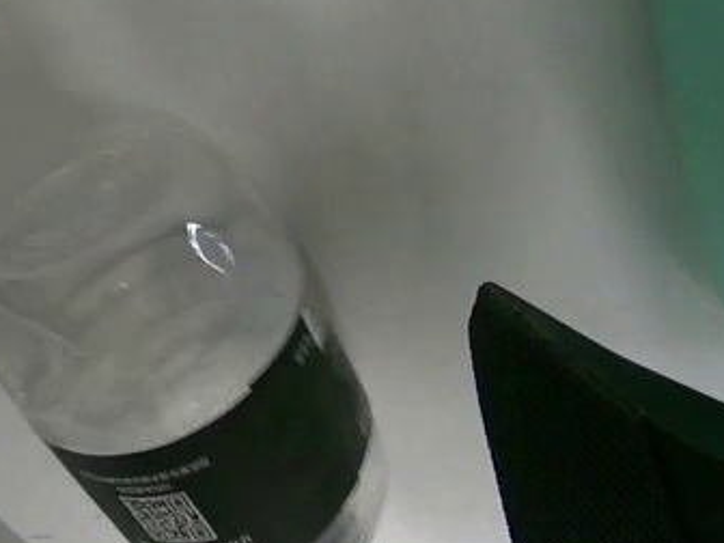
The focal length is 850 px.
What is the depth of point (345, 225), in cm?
19.5
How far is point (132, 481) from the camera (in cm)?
14.9
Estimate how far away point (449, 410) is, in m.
0.226
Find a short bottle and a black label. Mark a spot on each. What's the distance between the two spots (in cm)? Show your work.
Short bottle: pixel (154, 328), depth ~ 14.2 cm
Black label: pixel (231, 500), depth ~ 15.2 cm
Gap in the image plane ~ 3.5 cm
Depth gap = 15.2 - 14.2 = 1.0 cm
Total distance = sqrt(gap in the image plane**2 + depth gap**2) = sqrt(3.5**2 + 1.0**2) = 3.6 cm
